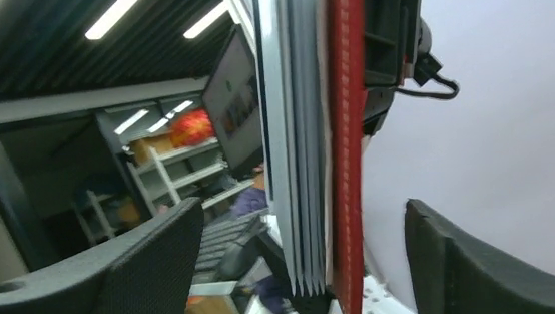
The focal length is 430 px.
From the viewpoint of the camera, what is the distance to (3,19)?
2.896m

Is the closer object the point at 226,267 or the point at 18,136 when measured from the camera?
the point at 226,267

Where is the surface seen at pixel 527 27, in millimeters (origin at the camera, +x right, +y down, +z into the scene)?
(353, -183, 571)

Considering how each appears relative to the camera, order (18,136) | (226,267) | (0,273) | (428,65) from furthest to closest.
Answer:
(18,136)
(0,273)
(226,267)
(428,65)

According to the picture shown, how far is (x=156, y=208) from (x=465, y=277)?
4720 millimetres

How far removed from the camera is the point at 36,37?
10.686ft

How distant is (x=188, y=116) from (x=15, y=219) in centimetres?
183.1

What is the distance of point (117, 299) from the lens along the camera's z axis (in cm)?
9.1

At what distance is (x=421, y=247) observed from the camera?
0.121 metres

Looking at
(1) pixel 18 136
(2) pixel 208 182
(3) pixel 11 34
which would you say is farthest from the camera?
(2) pixel 208 182

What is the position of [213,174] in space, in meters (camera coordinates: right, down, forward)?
(-0.696, 0.189, 4.925)

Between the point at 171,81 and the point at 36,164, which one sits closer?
the point at 36,164

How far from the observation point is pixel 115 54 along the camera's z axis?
408.7cm

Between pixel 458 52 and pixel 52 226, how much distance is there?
446.6 cm

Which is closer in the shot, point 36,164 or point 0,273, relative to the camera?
point 0,273

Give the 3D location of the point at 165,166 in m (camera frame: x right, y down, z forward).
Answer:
(-1.163, 0.094, 4.688)

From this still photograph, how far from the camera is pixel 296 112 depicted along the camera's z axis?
0.365 ft

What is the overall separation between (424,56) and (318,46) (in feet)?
0.844

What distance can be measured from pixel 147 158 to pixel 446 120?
4.226 meters

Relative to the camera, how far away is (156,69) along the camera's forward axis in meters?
4.700

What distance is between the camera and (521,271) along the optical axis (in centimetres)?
8.1

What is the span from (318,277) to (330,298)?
1.282ft

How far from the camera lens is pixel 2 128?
153.69 inches
